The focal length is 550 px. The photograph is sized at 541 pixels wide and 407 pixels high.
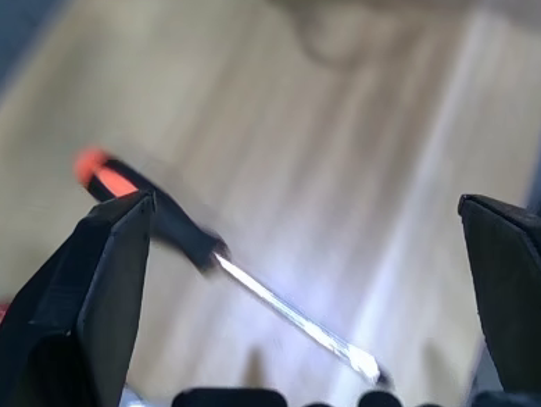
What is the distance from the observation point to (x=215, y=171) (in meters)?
0.287

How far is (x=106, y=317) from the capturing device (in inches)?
3.65

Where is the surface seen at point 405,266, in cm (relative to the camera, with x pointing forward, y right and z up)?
(25.8, 6.3, -2.9)

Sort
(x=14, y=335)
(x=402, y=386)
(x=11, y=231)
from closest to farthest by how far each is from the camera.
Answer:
(x=14, y=335) < (x=402, y=386) < (x=11, y=231)

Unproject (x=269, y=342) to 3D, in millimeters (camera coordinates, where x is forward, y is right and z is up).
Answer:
(254, -1, -63)

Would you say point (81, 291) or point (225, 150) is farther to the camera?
point (225, 150)

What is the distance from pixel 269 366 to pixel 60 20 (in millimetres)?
242

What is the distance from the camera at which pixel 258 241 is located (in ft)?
0.890

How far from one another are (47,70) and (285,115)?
147 millimetres

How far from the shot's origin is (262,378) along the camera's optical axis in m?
0.249

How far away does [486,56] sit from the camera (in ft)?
0.950

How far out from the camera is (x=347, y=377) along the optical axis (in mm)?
244

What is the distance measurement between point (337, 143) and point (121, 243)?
0.195 m

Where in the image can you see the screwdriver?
(162, 211)

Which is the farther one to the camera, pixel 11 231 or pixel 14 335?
pixel 11 231

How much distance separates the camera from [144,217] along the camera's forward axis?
11.9cm

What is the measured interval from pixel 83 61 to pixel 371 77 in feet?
0.551

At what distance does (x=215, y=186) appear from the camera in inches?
11.17
